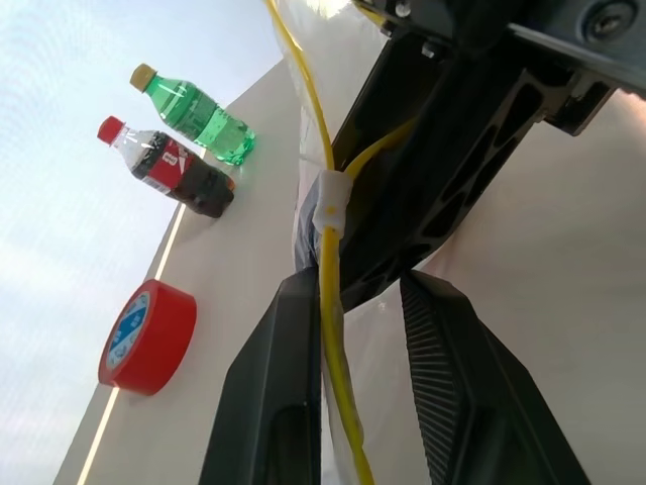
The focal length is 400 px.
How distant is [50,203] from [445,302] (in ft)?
2.529

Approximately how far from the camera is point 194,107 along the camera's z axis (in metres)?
0.475

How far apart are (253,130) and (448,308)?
0.556 meters

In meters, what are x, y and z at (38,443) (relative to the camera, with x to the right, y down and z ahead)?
(-0.444, 0.312, 0.615)

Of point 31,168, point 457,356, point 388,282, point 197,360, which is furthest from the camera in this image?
point 31,168

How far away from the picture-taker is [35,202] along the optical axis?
2.155 feet

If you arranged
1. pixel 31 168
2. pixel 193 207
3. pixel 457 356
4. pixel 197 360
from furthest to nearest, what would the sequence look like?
pixel 31 168 > pixel 193 207 > pixel 197 360 > pixel 457 356

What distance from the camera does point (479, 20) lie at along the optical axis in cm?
7.1

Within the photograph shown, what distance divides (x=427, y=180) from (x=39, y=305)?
2.450 feet

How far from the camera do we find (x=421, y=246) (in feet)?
0.316

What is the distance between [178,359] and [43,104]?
0.564 meters

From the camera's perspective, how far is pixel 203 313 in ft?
1.314

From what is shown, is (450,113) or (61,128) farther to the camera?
(61,128)

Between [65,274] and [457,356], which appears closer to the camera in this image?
[457,356]

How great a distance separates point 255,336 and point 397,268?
4.4 centimetres

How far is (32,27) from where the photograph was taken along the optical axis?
66.5 cm

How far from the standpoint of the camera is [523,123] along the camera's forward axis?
0.082 m

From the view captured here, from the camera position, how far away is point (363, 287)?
0.099 m

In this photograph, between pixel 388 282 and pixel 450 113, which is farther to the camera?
pixel 388 282

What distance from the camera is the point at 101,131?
0.459m

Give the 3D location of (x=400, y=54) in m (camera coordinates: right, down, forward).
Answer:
(0.018, -0.044, 0.092)

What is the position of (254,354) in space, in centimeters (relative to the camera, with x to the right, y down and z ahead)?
(-1.1, 1.8, 6.6)
